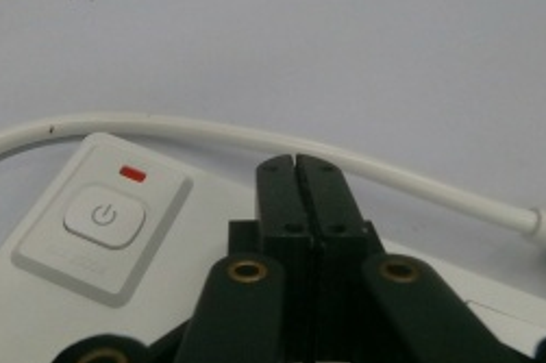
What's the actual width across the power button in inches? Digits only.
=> 0.7
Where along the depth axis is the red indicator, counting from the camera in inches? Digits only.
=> 4.8
